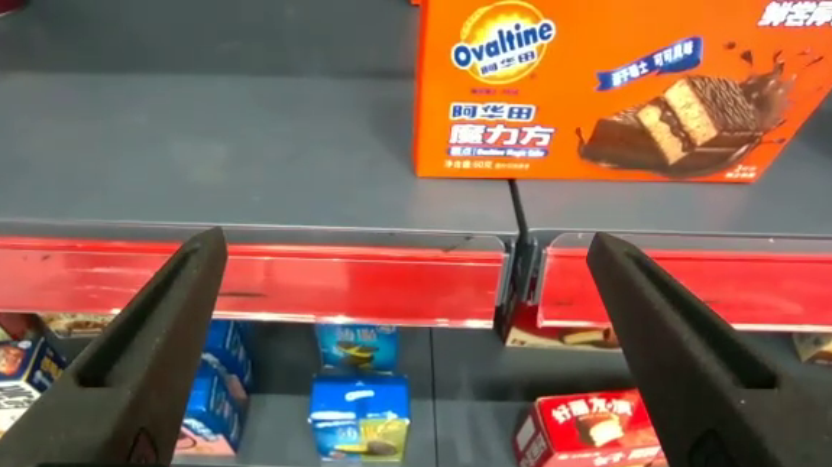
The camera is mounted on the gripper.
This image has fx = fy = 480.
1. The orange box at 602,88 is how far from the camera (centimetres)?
20.5
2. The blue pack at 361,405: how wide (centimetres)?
9.8
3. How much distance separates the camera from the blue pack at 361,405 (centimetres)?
47.9
